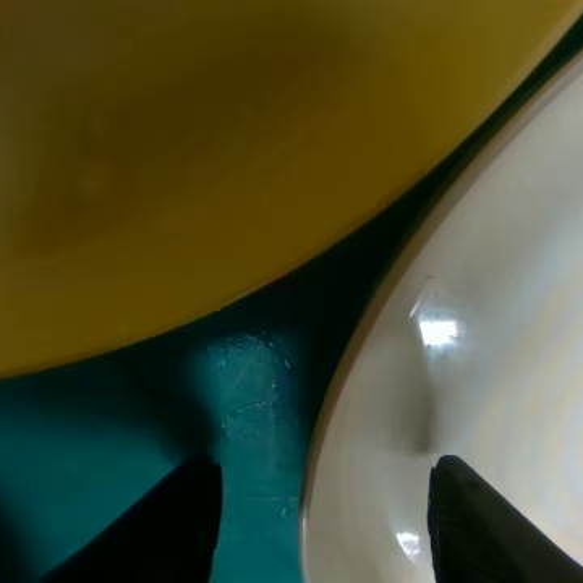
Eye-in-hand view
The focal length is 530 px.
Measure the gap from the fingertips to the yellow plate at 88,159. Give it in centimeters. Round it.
About 7 cm.
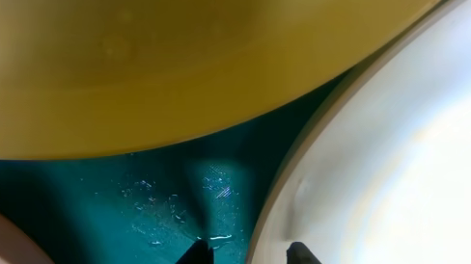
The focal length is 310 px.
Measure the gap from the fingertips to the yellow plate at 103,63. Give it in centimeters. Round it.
About 7 cm.
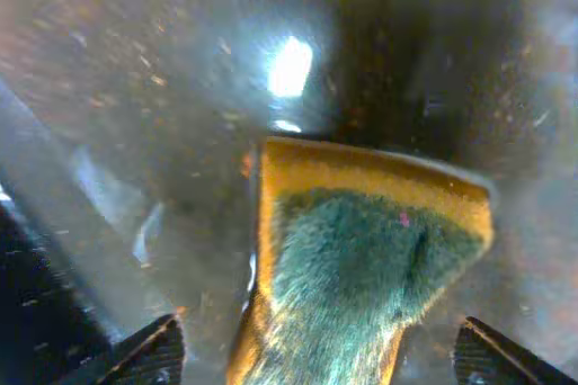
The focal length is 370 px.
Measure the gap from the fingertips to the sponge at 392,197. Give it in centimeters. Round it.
About 4 cm.
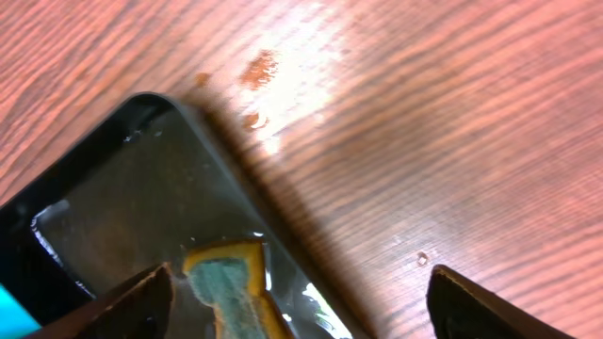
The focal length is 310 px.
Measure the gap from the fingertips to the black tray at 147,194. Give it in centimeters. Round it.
About 17 cm.
